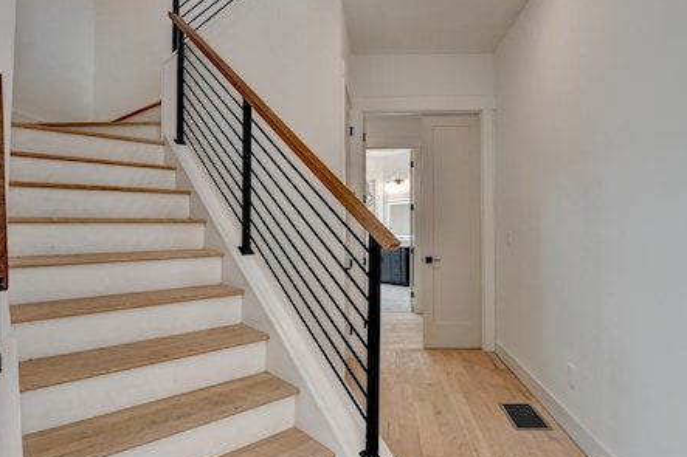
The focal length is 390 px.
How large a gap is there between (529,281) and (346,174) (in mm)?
1554

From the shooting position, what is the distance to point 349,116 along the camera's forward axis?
348 centimetres

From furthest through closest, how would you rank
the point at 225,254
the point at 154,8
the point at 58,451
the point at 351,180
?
the point at 154,8
the point at 351,180
the point at 225,254
the point at 58,451

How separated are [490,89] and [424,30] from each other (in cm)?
87

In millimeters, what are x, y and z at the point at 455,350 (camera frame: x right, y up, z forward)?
(1086, -1161, 3635)

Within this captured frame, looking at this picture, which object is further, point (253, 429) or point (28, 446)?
point (253, 429)

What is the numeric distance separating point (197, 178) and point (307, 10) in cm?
141

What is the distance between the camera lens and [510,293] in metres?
3.10

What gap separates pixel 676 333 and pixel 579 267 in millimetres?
727

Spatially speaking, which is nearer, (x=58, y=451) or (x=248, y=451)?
(x=58, y=451)

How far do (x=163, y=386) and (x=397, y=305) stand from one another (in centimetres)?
461

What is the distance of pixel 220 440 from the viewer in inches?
57.7

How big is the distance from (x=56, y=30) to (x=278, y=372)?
3.78 metres

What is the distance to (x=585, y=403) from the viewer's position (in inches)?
75.0

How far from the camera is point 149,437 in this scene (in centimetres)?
131

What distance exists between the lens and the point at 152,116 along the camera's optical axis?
12.5 feet

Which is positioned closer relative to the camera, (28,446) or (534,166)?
(28,446)

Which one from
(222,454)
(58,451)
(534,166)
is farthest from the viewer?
(534,166)

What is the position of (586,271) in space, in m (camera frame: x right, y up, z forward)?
(1.28, -0.23, 1.90)

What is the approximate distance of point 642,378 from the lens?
146cm

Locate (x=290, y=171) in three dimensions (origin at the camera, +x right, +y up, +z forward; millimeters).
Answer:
(-338, 402, 2827)

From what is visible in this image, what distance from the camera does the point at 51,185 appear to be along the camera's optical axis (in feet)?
7.01

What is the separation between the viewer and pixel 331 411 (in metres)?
1.54
